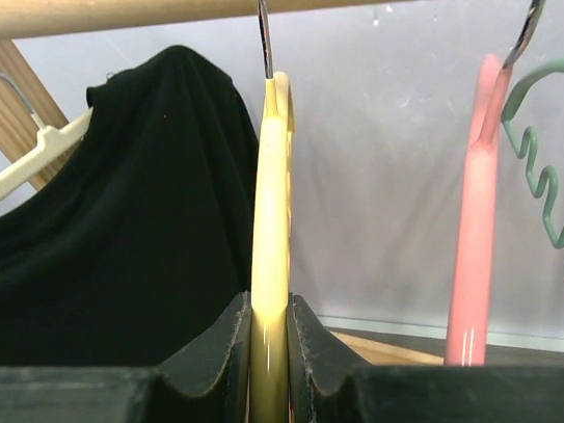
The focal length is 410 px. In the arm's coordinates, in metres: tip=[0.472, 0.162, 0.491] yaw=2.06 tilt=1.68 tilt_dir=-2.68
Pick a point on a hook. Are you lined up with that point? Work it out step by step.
Hook: pixel (38, 122)
Where the gripper would land if lowered vertically: (269, 302)
Offset right in the picture ≈ -0.151 m
Offset up in the picture ≈ 0.157 m
Picture right, in the arm's axes = (cos(yaw), sin(yaw)) = (cos(2.06), sin(2.06)) = (-0.470, 0.883)
Picture up, in the arm's axes = (-sin(yaw), cos(yaw)) = (-0.883, -0.470)
Move = offset right × picture right + offset up × picture up = -0.151 × (-0.470, 0.883) + 0.157 × (-0.883, -0.470) = (-0.068, -0.207) m
Goal = tip + move = (0.472, 0.162) + (-0.068, -0.207) = (0.404, -0.045) m
Distance to move = √((-0.068)² + (-0.207)²) = 0.218 m
Lined up (within 0.02 m)? 0.218 ≥ 0.02, so no
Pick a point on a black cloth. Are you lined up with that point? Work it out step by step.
Black cloth: pixel (122, 260)
Where the gripper would land if lowered vertically: (269, 302)
Offset right in the picture ≈ -0.125 m
Offset up in the picture ≈ 0.116 m
Picture right, in the arm's axes = (cos(yaw), sin(yaw)) = (cos(2.06), sin(2.06)) = (-0.470, 0.883)
Picture up, in the arm's axes = (-sin(yaw), cos(yaw)) = (-0.883, -0.470)
Move = offset right × picture right + offset up × picture up = -0.125 × (-0.470, 0.883) + 0.116 × (-0.883, -0.470) = (-0.044, -0.165) m
Goal = tip + move = (0.472, 0.162) + (-0.044, -0.165) = (0.428, -0.003) m
Distance to move = √((-0.044)² + (-0.165)²) = 0.171 m
Lined up (within 0.02 m)? 0.171 ≥ 0.02, so no
